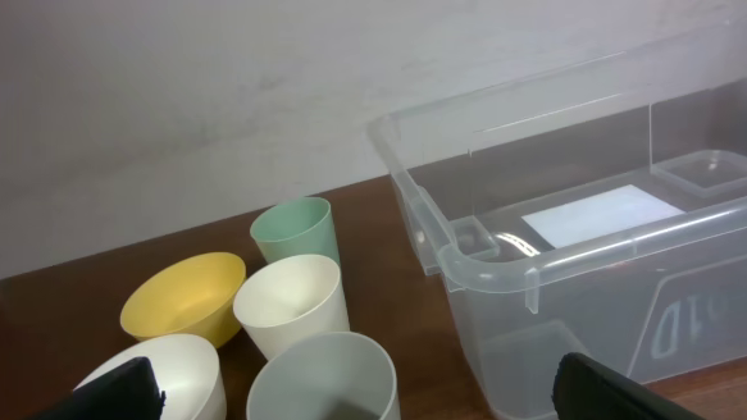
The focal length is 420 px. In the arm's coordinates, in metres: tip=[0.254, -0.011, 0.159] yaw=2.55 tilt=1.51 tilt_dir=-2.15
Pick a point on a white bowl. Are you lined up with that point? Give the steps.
White bowl: at (182, 354)
Where the gripper would land if lowered straight down: below the picture
Offset right in the picture ≈ -0.175 m
Offset up in the picture ≈ 0.170 m
Picture right, in the arm's axes = (cos(yaw), sin(yaw)) = (cos(2.55), sin(2.55)) = (-0.830, 0.558)
Picture up, in the arm's axes = (-sin(yaw), cos(yaw)) = (-0.558, -0.830)
Move = offset right × picture right + offset up × picture up = -0.175 × (-0.830, 0.558) + 0.170 × (-0.558, -0.830) = (0.050, -0.239) m
New position = tip + move = (0.254, -0.011) + (0.050, -0.239) = (0.304, -0.250) m
Length of the move = √(0.050² + (-0.239)²) = 0.244 m
Lined up (within 0.02 m)? 0.244 ≥ 0.02, so no
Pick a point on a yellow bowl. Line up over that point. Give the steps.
Yellow bowl: at (178, 302)
Where the gripper would land if lowered straight down: below the picture
Offset right in the picture ≈ -0.229 m
Offset up in the picture ≈ 0.271 m
Picture right, in the arm's axes = (cos(yaw), sin(yaw)) = (cos(2.55), sin(2.55)) = (-0.830, 0.558)
Picture up, in the arm's axes = (-sin(yaw), cos(yaw)) = (-0.558, -0.830)
Move = offset right × picture right + offset up × picture up = -0.229 × (-0.830, 0.558) + 0.271 × (-0.558, -0.830) = (0.039, -0.353) m
New position = tip + move = (0.254, -0.011) + (0.039, -0.353) = (0.293, -0.364) m
Length of the move = √(0.039² + (-0.353)²) = 0.355 m
Lined up before moving (within 0.02 m)? 0.355 ≥ 0.02, so no
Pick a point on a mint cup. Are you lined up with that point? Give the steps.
Mint cup: at (276, 228)
Where the gripper would land if lowered straight down: below the picture
Offset right in the picture ≈ -0.104 m
Offset up in the picture ≈ 0.279 m
Picture right, in the arm's axes = (cos(yaw), sin(yaw)) = (cos(2.55), sin(2.55)) = (-0.830, 0.558)
Picture up, in the arm's axes = (-sin(yaw), cos(yaw)) = (-0.558, -0.830)
Move = offset right × picture right + offset up × picture up = -0.104 × (-0.830, 0.558) + 0.279 × (-0.558, -0.830) = (-0.069, -0.290) m
New position = tip + move = (0.254, -0.011) + (-0.069, -0.290) = (0.185, -0.301) m
Length of the move = √((-0.069)² + (-0.290)²) = 0.298 m
Lined up (within 0.02 m)? 0.298 ≥ 0.02, so no
